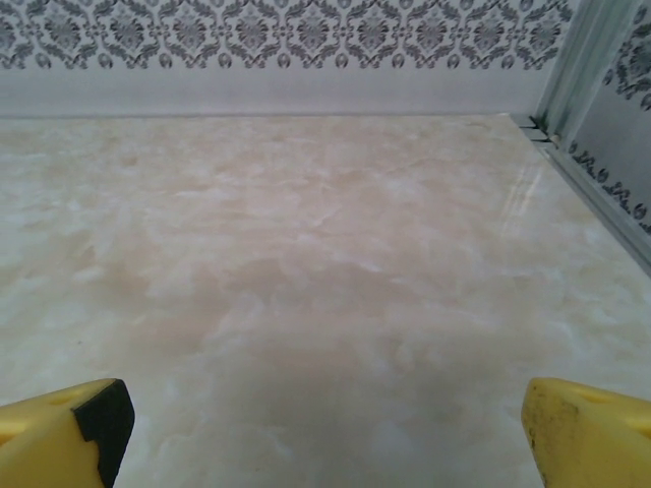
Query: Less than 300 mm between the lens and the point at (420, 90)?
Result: no
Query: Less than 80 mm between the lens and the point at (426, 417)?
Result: no
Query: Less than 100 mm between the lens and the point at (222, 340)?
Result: no
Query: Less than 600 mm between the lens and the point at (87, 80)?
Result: yes
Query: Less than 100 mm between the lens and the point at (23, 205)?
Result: no
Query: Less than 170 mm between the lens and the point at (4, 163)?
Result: no
